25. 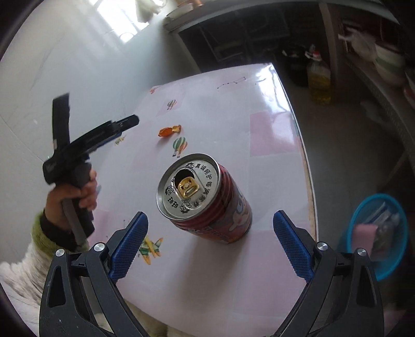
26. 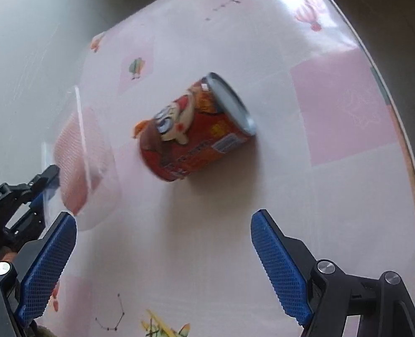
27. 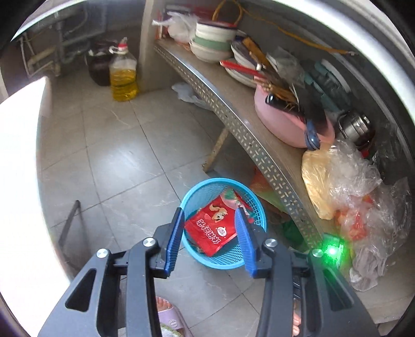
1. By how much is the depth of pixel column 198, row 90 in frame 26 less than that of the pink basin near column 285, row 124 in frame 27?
5.0 inches.
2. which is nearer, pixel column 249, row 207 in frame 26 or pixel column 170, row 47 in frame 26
Pixel column 249, row 207 in frame 26.
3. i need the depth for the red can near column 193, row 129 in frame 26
7.4 inches.
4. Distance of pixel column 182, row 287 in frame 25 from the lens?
5.7 inches.
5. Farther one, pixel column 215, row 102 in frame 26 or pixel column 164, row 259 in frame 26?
Pixel column 164, row 259 in frame 26.
